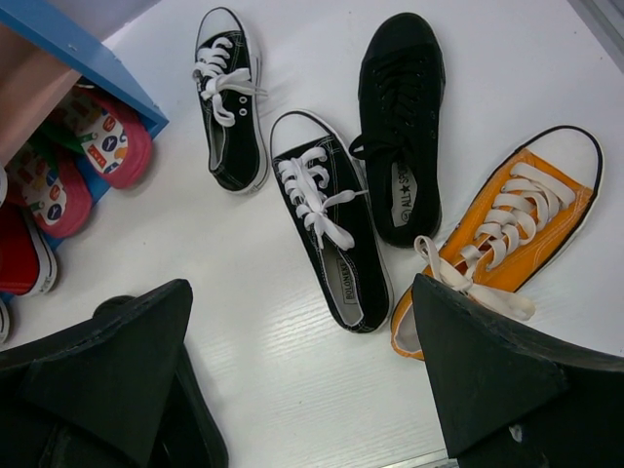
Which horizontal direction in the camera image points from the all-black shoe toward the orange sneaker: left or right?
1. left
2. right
2
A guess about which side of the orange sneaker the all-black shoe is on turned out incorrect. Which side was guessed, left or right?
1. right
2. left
1
